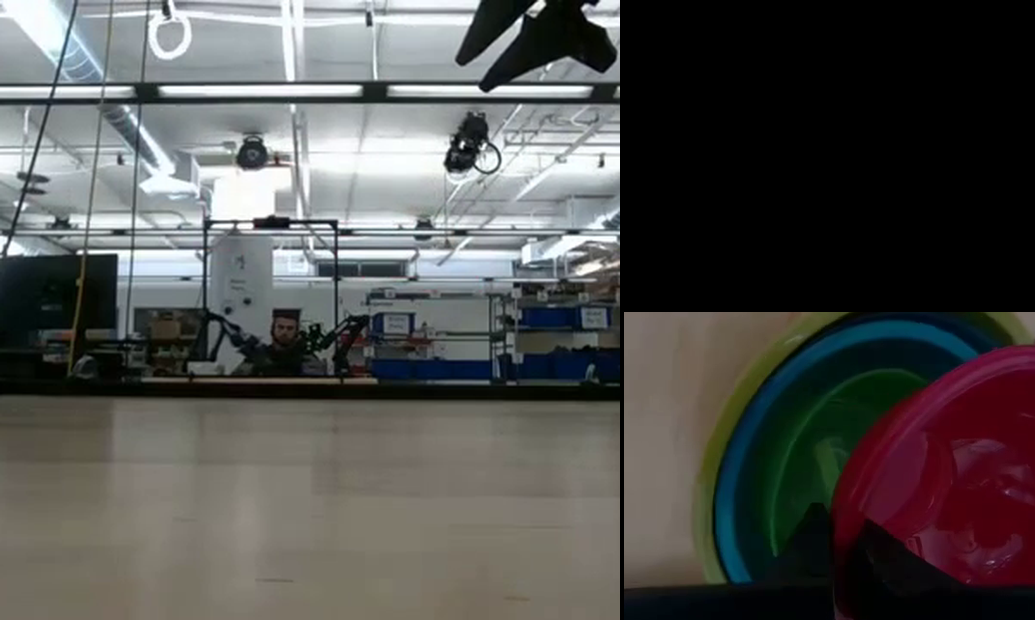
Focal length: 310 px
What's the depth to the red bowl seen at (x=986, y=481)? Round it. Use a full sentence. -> The red bowl seen at (x=986, y=481) is at a depth of 6 inches.
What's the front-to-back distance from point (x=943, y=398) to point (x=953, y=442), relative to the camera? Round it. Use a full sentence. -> Behind point (x=943, y=398), at a greater camera distance, sits point (x=953, y=442), by 2 inches.
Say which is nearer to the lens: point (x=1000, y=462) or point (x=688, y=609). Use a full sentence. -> Weighing point (x=1000, y=462) against point (x=688, y=609) for camera distance, the nearer is point (x=688, y=609).
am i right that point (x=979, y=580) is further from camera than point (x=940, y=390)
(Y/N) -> Y
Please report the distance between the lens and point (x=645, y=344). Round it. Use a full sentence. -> From where the picture was taken, point (x=645, y=344) is about 6 inches away.
